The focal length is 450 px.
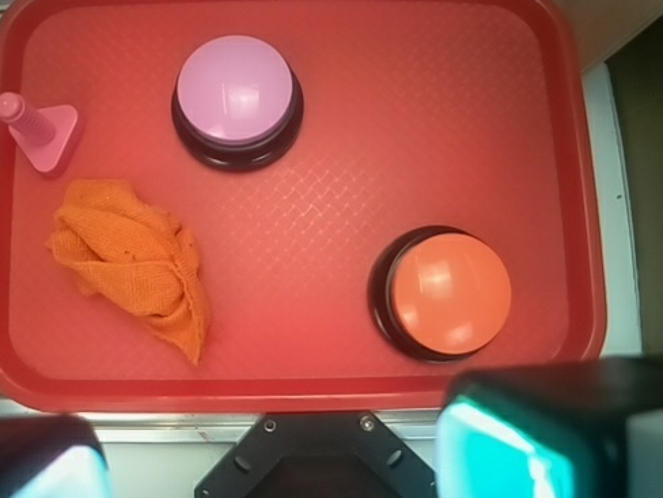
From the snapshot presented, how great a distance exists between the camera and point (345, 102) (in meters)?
0.322

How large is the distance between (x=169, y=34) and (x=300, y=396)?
26.4 centimetres

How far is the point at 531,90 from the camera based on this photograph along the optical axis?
348 mm

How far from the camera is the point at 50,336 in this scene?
268 millimetres

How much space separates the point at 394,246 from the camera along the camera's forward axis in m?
0.294

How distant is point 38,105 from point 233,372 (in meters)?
0.227

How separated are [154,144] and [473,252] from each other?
216 millimetres

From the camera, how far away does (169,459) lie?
0.901 feet

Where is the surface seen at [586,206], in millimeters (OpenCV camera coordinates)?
(176, -30, 322)

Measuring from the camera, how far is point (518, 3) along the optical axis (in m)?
0.351

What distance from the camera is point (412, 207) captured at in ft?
1.044

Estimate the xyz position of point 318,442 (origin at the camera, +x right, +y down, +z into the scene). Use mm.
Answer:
(-7, 116, 263)

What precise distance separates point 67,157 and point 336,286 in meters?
0.200

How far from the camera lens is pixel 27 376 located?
0.846 feet

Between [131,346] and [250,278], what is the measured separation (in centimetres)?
9.0

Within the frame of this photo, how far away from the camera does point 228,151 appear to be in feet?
0.926

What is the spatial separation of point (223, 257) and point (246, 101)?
100 millimetres

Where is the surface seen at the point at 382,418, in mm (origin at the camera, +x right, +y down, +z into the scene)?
(34, 109, 286)
